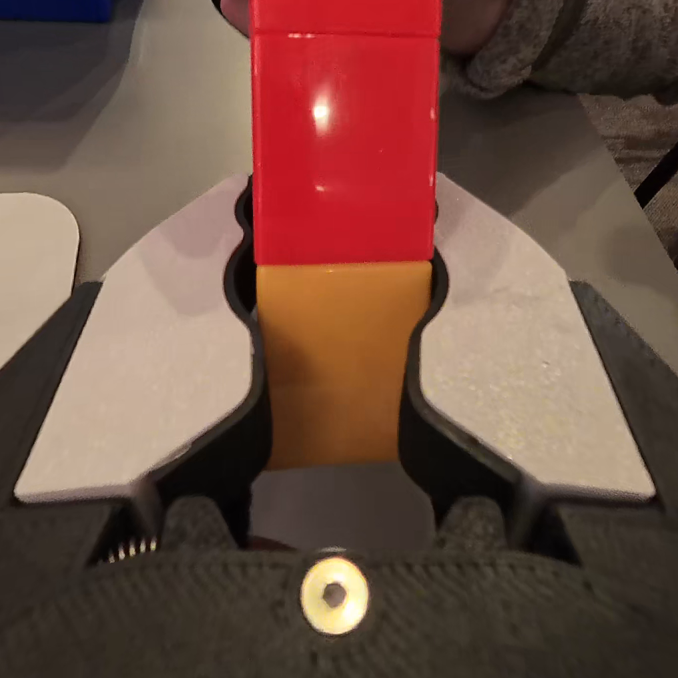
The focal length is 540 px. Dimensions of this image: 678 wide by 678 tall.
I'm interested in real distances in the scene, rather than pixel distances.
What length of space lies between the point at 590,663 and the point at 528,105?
13.26 inches

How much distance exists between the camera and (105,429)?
72mm

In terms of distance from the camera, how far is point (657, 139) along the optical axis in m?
1.471

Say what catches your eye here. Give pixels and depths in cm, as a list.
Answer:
- orange block (336, 359): 10.0 cm

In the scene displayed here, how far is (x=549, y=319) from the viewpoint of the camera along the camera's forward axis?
0.280 feet

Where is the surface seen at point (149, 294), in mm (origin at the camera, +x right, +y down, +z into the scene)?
(-31, -9, 89)

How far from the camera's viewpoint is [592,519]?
2.55 inches

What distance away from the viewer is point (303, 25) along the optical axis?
0.246ft

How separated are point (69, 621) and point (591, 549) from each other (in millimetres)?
51

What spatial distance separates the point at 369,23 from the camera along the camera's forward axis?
0.250 feet

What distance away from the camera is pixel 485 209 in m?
0.107

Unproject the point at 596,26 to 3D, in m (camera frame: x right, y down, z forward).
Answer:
(0.151, -0.183, 0.279)

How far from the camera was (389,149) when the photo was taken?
8.5cm

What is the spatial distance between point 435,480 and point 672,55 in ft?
1.198
